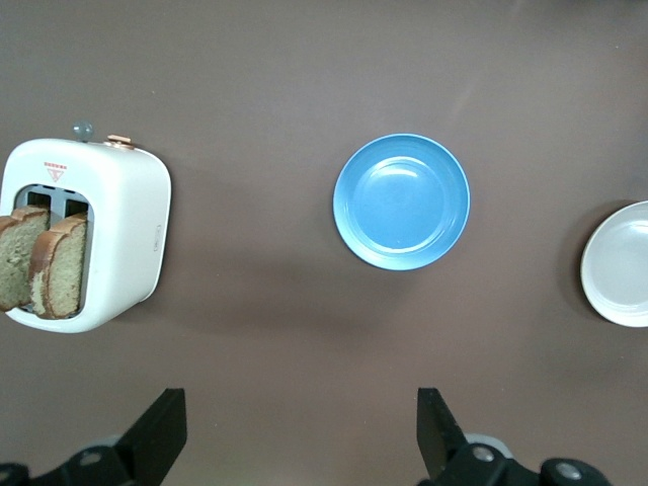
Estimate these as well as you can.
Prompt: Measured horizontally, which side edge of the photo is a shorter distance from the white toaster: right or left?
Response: Left.

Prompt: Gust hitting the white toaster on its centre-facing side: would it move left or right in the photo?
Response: Left.

